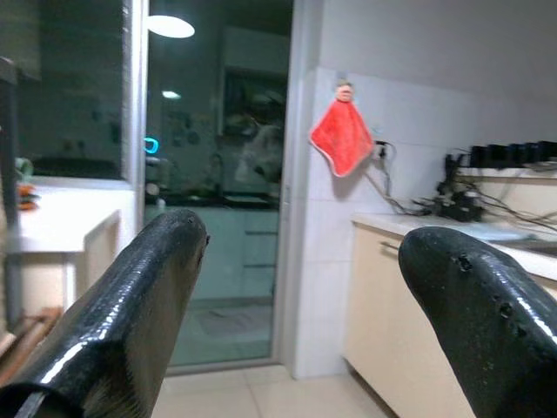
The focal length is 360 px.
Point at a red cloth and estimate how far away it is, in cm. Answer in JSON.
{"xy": [341, 135], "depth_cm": 127.1}
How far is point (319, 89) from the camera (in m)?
1.28
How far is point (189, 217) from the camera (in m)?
0.10
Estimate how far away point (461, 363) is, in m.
0.08
